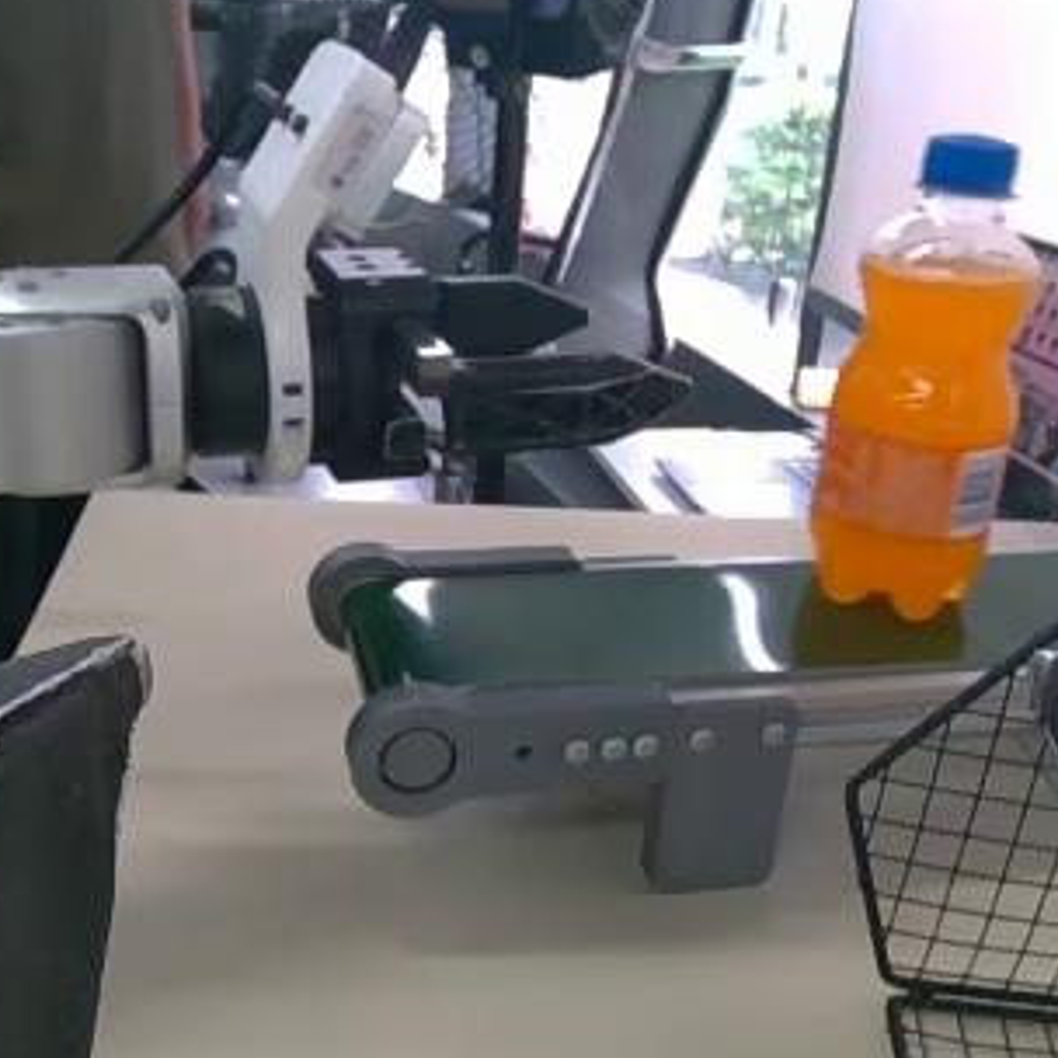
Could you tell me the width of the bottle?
5.7 cm

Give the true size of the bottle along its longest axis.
15.6 cm

